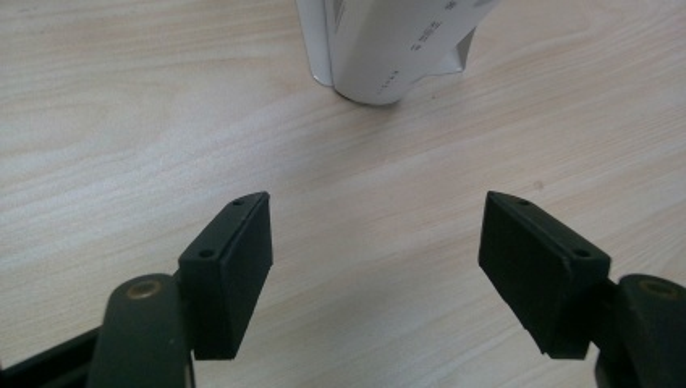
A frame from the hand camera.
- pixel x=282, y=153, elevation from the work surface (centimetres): 0.0
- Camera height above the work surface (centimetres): 16.7
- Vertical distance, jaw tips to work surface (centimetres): 5.9
